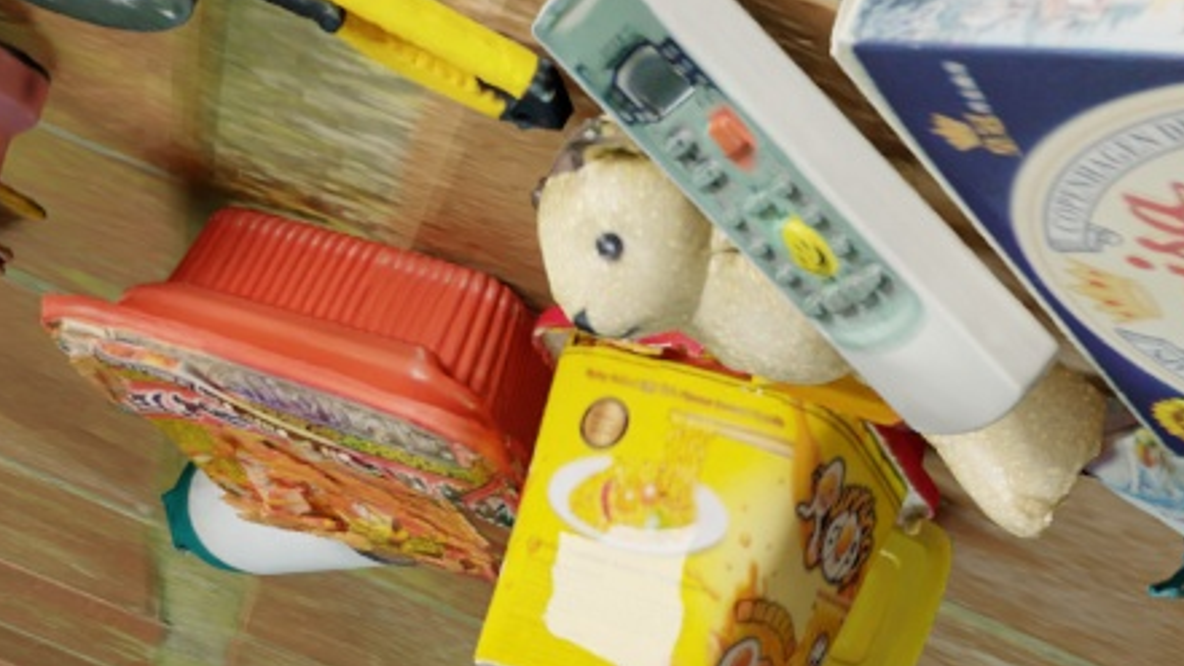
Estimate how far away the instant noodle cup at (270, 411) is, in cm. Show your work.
Edges: (42, 307), (535, 443)
Real size across the view: about 17.2 cm
Apparent size = sqrt((535 - 42)^2 + (443 - 307)^2) = 511 px
Focal length: about 2460 px
Depth = focal length * real size / apparent size = 2460 * 17.2 / 511 = 82.8 cm
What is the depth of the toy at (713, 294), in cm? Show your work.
Edges: (532, 196), (1076, 486)
Real size across the view: about 15.4 cm
Apparent size = sqrt((1076 - 532)^2 + (486 - 196)^2) = 616 px
Depth = focal length * real size / apparent size = 2460 * 15.4 / 616 = 61.5 cm
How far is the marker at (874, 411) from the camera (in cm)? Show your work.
Edges: (761, 386), (1093, 386)
Real size across the view: about 9.4 cm
Apparent size = 1093 - 761 = 332 px
Depth = focal length * real size / apparent size = 2460 * 9.4 / 332 = 69.7 cm
